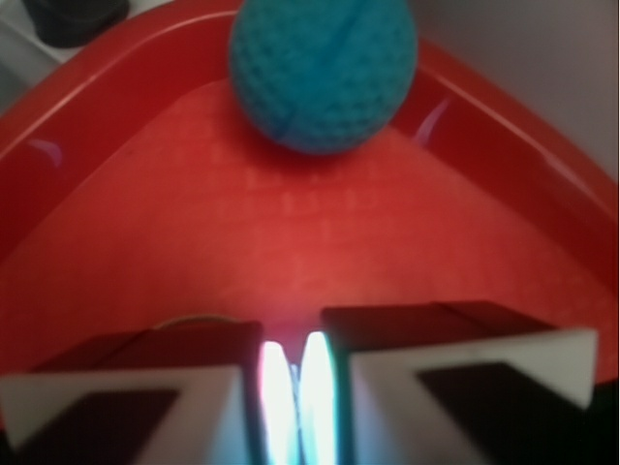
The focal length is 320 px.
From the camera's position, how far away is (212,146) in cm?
8.2

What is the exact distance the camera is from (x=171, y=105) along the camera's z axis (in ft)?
0.28

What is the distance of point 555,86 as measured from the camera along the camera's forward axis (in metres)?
0.07

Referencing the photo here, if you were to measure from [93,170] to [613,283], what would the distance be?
5.56 inches

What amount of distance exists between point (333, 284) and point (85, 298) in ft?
0.18

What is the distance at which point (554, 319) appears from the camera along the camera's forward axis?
75mm

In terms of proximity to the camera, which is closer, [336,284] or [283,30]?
[283,30]

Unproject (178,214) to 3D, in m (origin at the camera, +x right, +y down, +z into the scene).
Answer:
(-0.027, -0.005, 0.075)

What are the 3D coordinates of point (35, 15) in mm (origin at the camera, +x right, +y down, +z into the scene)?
(-80, -69, 86)

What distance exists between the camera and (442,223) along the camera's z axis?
3.17 inches

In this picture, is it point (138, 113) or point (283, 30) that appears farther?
point (138, 113)

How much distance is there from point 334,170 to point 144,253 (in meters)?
0.05

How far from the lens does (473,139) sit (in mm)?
81

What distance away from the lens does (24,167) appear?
0.07 metres

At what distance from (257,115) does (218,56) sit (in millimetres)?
34

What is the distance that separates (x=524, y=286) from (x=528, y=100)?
4.8cm

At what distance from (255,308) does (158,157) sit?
4.5 centimetres

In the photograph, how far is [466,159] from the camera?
0.08 meters

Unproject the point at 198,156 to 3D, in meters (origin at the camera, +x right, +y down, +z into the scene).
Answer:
(-0.024, -0.020, 0.080)

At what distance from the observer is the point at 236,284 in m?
0.07

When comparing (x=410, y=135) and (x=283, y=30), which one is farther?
(x=410, y=135)
